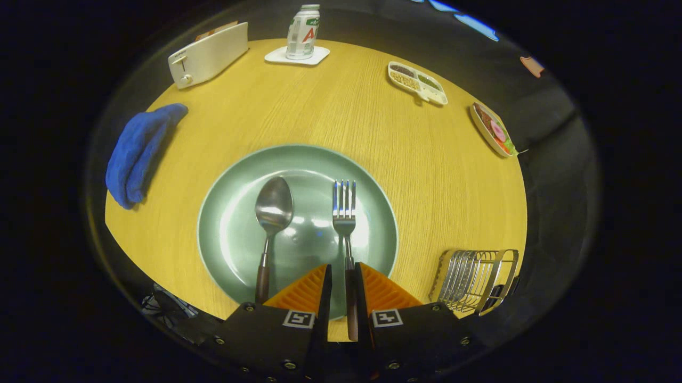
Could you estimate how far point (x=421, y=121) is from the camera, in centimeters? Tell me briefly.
The depth of point (x=421, y=121) is 26.3 cm.
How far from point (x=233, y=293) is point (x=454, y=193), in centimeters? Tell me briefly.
Point (x=454, y=193) and point (x=233, y=293) sit about 33.3 cm from each other.
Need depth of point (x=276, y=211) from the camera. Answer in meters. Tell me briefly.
Along the camera's viewing axis, point (x=276, y=211) is 0.154 m out.
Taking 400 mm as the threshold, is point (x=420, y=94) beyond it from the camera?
nope
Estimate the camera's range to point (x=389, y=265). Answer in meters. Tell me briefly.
From where the picture was taken, point (x=389, y=265) is about 0.154 m away.
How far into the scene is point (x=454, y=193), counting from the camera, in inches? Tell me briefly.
From the viewpoint of this photo, point (x=454, y=193) is 9.4 in away.
